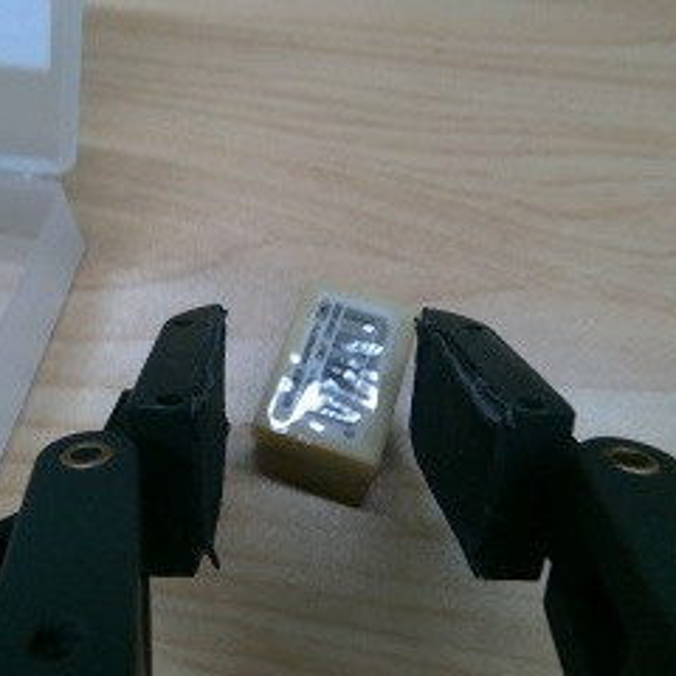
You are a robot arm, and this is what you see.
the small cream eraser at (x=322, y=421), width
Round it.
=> That'd be about 2 cm.
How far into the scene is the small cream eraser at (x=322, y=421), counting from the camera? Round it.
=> It's 11 cm away.
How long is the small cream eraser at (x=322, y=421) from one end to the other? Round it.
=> Looks like 4 cm.
